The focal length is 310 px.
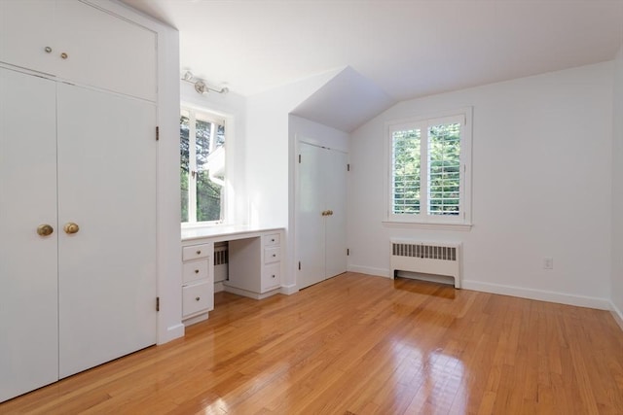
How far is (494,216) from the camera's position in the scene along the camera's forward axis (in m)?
3.69

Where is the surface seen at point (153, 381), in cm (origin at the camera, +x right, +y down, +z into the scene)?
(-96, 105, 188)

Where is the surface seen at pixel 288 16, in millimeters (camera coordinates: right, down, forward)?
(-171, -1433, 2320)

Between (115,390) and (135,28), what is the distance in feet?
7.75

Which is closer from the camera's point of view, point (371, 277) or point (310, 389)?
point (310, 389)

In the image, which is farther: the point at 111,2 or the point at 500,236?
the point at 500,236

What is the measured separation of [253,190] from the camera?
3.96 metres

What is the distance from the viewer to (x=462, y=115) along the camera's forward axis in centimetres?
384

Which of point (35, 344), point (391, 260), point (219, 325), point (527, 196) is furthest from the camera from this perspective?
point (391, 260)

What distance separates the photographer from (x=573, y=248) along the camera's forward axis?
326 cm

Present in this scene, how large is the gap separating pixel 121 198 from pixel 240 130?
2102 mm

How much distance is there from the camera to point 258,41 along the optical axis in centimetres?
268

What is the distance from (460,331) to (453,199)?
1828 mm

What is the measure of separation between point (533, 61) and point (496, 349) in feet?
9.07

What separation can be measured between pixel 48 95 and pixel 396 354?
9.11ft

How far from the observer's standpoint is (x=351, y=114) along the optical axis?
4.17 metres

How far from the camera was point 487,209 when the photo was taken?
12.2 feet

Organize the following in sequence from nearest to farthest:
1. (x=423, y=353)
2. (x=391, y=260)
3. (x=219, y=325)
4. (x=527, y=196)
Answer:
(x=423, y=353) < (x=219, y=325) < (x=527, y=196) < (x=391, y=260)

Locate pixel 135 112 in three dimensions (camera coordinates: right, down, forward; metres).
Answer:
(-1.26, -0.69, 2.23)

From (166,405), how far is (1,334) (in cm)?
96

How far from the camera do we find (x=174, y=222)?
247cm

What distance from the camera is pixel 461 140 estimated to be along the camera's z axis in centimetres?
385

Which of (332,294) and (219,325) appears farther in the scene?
(332,294)
